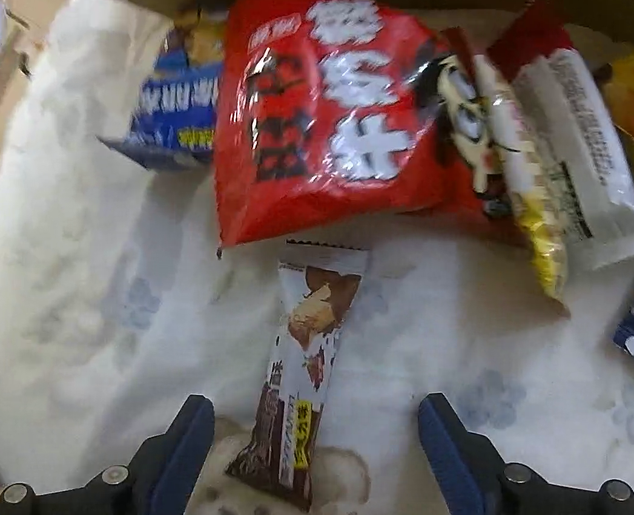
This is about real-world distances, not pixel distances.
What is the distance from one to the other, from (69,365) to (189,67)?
142 millimetres

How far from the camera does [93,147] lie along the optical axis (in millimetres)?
172

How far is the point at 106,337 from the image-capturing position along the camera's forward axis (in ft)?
0.468

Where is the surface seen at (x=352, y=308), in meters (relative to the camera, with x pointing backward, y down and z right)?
(-0.118, 0.016, 0.011)

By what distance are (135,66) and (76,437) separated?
203mm

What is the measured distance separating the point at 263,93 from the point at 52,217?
0.508 feet

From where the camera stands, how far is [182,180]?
149 millimetres

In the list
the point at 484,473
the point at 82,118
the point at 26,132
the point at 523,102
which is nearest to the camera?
the point at 484,473

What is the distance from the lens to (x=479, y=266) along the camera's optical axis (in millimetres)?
111

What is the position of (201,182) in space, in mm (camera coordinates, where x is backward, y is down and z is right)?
(-146, -32, -47)

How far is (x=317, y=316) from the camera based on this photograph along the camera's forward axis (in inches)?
4.68

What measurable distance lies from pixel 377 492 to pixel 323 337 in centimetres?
5.4

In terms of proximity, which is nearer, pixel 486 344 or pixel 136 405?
pixel 486 344

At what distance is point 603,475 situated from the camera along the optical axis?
0.080 m

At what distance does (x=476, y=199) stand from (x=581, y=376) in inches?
2.64

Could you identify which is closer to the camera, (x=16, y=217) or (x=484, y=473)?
(x=484, y=473)

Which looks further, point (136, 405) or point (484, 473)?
point (136, 405)

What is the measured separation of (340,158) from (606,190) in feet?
0.283

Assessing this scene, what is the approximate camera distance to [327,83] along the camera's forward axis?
0.091 m

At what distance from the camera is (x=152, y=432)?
122 millimetres

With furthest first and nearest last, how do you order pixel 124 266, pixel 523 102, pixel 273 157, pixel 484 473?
pixel 124 266 > pixel 523 102 > pixel 273 157 > pixel 484 473

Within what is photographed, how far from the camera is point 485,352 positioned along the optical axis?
10.4 centimetres

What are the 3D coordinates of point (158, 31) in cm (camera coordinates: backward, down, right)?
(-18.8, -14.5, -9.7)
